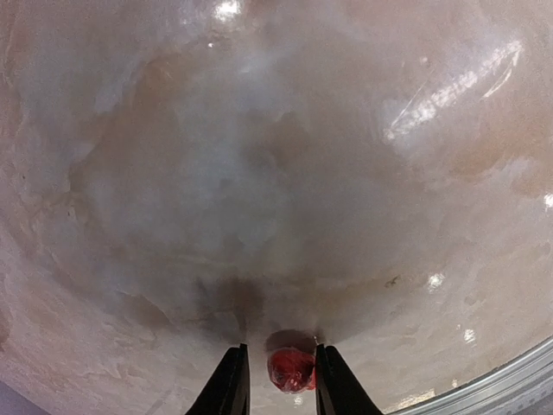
**A person stands across from the camera looking straight at it. To that person, is the metal rail at (518, 372) on the right or left side of the red earbud at (291, 369)?
[A] left
[B] right**
A

**Suppose a tracker confused the two and placed the metal rail at (518, 372) at the red earbud at (291, 369)'s location. In the image, is its error toward the right or left?
[A] left
[B] right**
A

